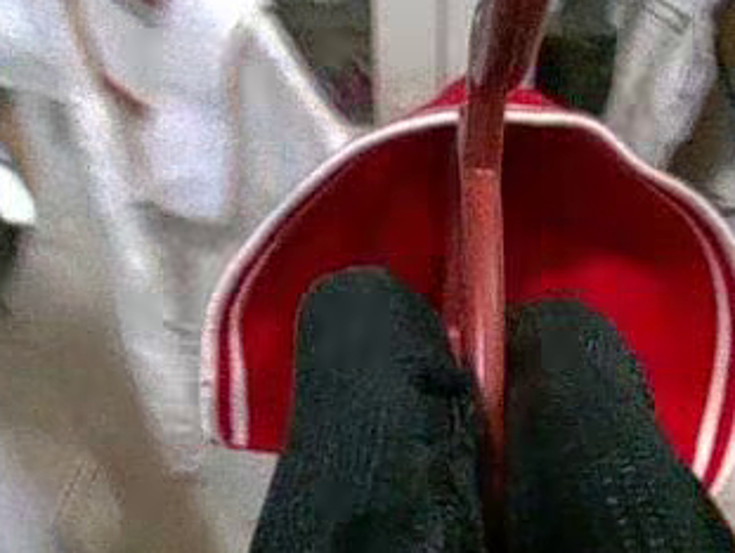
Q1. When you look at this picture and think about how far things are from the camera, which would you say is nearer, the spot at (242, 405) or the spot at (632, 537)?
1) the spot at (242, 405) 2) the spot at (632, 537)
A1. 2

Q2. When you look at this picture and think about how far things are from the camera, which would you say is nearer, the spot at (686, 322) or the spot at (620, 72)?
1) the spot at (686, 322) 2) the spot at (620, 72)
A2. 1

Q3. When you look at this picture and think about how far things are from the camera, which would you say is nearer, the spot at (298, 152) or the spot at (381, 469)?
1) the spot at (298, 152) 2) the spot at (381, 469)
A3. 2

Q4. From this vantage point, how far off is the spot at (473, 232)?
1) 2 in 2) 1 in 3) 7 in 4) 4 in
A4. 4

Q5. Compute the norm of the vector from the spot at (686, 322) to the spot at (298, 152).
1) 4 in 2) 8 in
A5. 2

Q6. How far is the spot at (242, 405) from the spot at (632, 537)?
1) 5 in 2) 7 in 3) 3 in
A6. 3

